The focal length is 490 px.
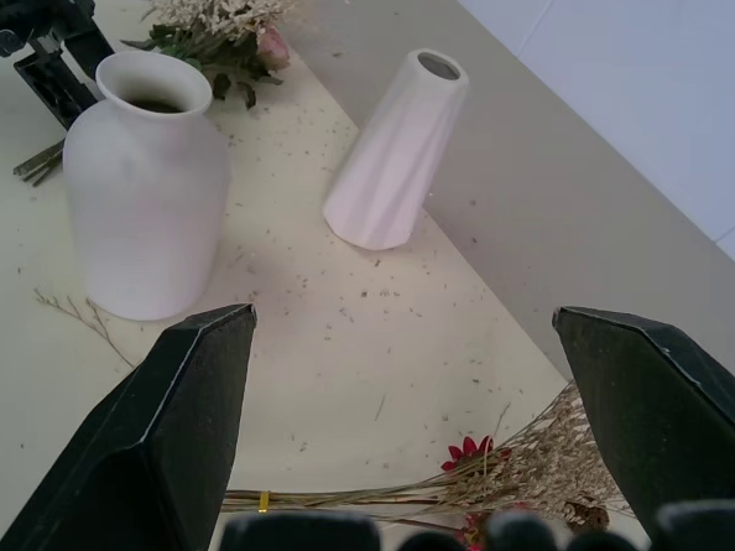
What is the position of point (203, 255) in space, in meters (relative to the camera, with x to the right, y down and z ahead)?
(-0.092, -0.011, 0.274)

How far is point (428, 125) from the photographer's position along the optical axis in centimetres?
31.6

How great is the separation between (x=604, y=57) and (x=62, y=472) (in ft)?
2.408

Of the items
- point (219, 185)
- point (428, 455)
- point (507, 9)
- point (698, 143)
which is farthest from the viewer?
point (507, 9)

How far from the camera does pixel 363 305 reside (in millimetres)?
364

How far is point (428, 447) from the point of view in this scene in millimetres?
315

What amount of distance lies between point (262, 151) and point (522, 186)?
0.968ft

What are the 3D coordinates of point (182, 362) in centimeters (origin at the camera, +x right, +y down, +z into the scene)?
(-2.6, 1.2, 7.0)

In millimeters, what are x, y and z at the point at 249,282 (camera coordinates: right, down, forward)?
(-81, 5, 337)

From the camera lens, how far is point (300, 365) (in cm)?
31.6

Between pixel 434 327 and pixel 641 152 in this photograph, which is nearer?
pixel 434 327

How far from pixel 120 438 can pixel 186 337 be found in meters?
0.020

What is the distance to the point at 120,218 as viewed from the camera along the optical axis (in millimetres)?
226

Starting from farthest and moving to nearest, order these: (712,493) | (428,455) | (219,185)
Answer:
(428,455) > (219,185) > (712,493)

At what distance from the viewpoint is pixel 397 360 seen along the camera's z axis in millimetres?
347

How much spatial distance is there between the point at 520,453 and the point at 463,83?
0.225 metres

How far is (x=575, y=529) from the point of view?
308 mm

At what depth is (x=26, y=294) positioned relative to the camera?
0.901ft

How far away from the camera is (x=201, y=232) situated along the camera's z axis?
9.92 inches

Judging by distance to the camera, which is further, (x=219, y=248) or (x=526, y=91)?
(x=526, y=91)

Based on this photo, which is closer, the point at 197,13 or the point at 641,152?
the point at 197,13

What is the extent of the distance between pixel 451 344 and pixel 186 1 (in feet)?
1.166

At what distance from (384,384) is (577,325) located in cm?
24.5
